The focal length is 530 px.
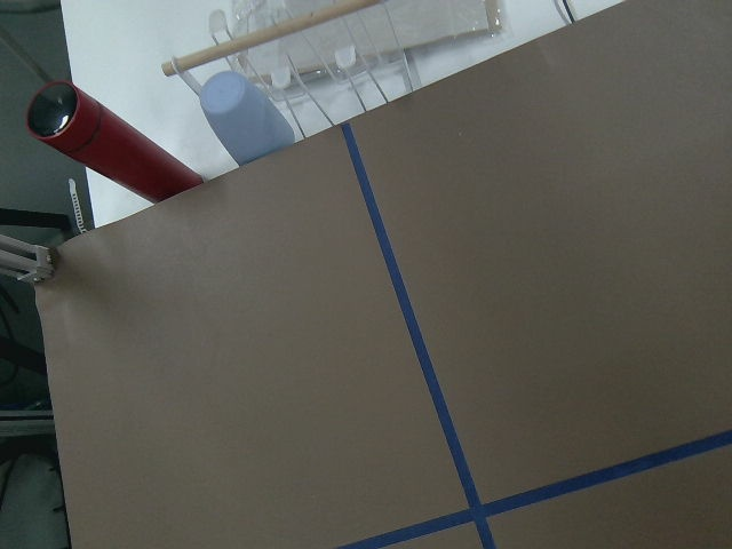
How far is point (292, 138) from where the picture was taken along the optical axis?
614 mm

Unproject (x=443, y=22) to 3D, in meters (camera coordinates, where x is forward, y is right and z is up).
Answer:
(0.658, 0.095, 0.316)

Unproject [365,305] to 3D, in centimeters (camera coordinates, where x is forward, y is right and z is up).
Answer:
(51.5, -0.1, -2.7)

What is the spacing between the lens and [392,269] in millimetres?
517

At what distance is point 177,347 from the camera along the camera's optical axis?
0.56 metres

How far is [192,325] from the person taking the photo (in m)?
0.56

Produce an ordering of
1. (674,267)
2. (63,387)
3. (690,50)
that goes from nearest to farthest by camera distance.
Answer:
(674,267)
(690,50)
(63,387)

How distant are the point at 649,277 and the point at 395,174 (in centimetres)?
25.1

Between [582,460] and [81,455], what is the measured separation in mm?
491

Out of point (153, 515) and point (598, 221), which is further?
point (153, 515)

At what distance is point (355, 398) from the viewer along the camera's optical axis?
498mm

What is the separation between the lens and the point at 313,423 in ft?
1.65

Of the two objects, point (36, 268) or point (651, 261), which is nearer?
point (651, 261)

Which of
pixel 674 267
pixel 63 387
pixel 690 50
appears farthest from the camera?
pixel 63 387

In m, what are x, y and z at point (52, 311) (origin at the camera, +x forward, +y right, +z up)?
(0.604, -0.358, -0.039)

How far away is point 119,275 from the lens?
593 millimetres

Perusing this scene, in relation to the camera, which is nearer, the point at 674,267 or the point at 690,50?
the point at 674,267

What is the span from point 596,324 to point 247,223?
0.36 m

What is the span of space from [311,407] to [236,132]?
29.3 centimetres

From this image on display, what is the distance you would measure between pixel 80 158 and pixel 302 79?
28.9 centimetres

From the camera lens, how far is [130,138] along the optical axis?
0.57 m

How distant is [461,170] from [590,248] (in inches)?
5.54

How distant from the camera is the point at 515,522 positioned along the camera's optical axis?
0.44 metres
